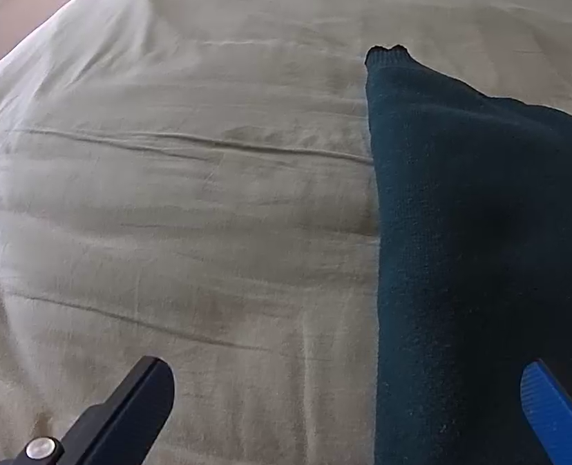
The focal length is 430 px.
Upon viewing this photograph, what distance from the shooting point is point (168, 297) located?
0.761 feet

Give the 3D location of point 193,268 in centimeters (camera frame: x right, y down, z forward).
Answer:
(-5.4, 2.1, 24.3)

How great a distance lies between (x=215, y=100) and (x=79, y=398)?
0.252 meters

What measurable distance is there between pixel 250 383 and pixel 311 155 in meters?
0.165

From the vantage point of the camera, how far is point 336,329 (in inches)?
8.49

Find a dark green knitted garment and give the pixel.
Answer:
(532,268)

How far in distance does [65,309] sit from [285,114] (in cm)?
21.5

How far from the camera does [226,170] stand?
0.290 meters

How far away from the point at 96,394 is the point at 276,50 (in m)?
0.341

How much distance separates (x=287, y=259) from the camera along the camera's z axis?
0.807 ft

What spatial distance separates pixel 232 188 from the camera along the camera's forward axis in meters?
0.279

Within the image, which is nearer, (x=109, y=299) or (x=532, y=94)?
(x=109, y=299)

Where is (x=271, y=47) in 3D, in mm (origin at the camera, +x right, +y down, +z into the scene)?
(-19, -185, 397)

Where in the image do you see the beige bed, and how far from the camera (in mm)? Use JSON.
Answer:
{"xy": [179, 199], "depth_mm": 276}

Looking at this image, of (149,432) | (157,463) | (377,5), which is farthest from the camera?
(377,5)

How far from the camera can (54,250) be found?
25.7cm

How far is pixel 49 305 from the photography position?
0.758ft

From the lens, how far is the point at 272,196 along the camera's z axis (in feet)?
0.899

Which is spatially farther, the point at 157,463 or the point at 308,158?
the point at 308,158
